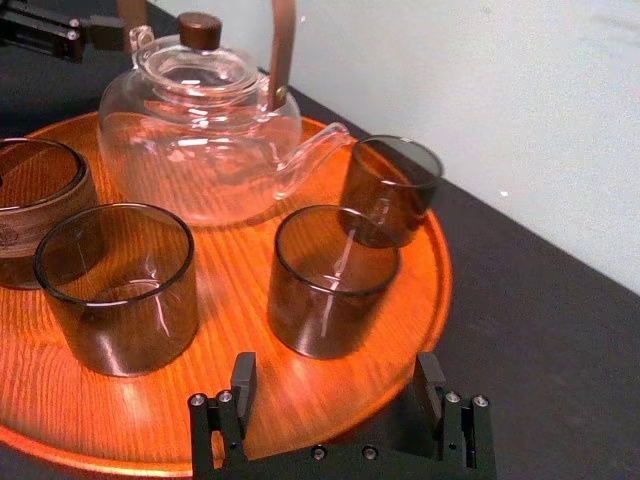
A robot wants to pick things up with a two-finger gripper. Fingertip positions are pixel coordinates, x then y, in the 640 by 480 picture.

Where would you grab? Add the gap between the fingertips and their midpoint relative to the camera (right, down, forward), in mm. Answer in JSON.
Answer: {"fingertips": [[252, 262], [404, 304]], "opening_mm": 88, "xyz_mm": [3, 21, 218]}

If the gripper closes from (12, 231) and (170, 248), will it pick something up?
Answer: No

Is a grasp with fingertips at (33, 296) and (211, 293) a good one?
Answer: Yes

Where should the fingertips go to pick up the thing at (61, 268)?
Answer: [[23, 315], [215, 270]]

